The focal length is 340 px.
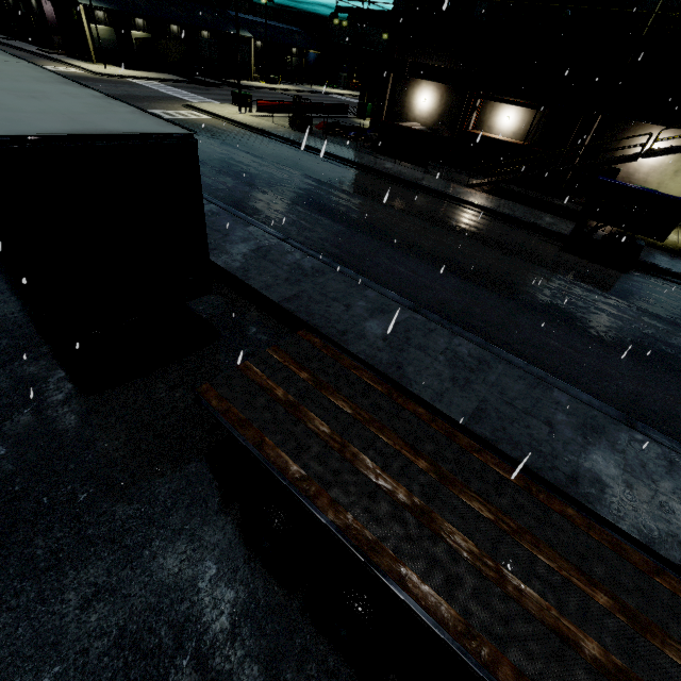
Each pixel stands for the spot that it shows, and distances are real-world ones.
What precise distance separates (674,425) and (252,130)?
28416 millimetres

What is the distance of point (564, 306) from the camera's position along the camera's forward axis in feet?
35.7

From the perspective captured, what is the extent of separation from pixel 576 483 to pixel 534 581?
9.85 ft

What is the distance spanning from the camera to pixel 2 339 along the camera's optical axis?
6.78 m

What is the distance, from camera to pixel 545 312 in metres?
10.4

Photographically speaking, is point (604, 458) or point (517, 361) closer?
point (604, 458)

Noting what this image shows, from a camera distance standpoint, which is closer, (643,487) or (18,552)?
(18,552)

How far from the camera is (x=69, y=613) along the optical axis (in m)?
3.76

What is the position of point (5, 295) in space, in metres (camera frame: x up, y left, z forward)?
(1.04, 7.67, 7.80)

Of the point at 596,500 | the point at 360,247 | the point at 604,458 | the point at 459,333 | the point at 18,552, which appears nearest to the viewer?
the point at 18,552

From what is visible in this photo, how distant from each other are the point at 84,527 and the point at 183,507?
1.21m

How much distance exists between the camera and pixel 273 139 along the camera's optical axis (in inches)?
945

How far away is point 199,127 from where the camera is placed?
23734 millimetres

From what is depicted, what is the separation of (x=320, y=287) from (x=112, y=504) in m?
6.32

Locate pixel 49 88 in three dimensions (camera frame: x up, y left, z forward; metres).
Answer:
(4.71, 5.45, 6.38)

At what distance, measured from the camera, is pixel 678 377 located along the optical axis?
8781 millimetres

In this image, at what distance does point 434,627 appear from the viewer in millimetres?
2922

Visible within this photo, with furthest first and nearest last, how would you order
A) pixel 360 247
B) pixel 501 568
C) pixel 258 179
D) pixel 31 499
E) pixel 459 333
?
1. pixel 258 179
2. pixel 360 247
3. pixel 459 333
4. pixel 31 499
5. pixel 501 568

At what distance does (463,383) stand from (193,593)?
5652 mm

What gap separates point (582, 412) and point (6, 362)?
11.2 m

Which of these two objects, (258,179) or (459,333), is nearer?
(459,333)

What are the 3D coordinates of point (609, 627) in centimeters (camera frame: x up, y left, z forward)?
(-262, -245, 311)

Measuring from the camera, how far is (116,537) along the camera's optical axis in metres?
4.48
